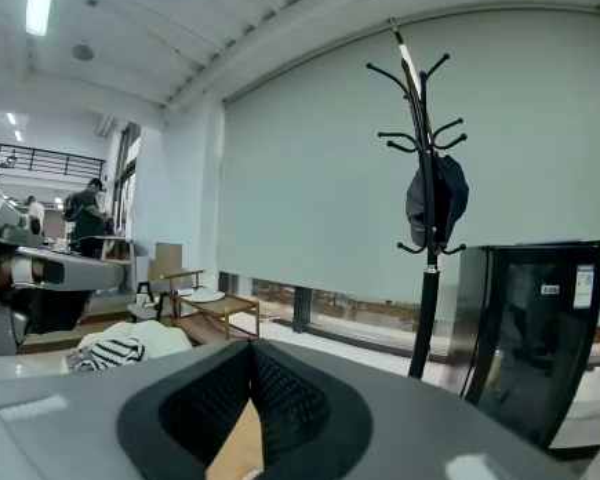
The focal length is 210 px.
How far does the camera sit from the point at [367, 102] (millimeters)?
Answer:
Depth: 1220 mm.
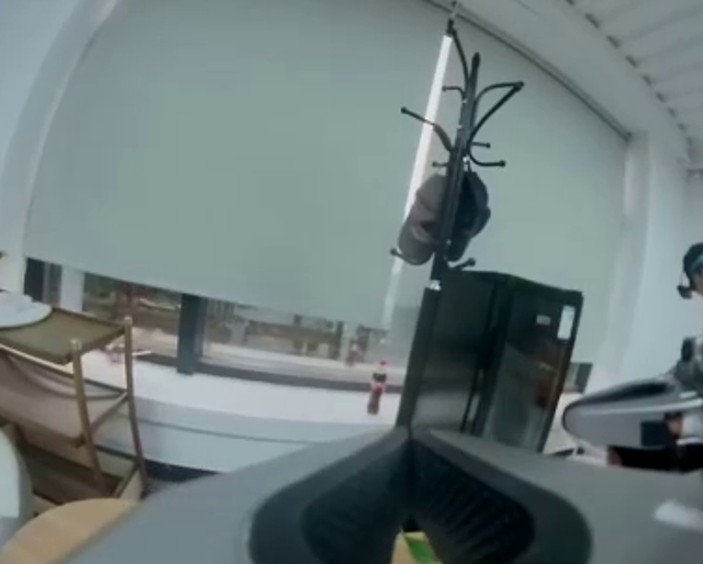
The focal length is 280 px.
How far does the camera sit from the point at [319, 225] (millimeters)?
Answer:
Depth: 1181 mm.
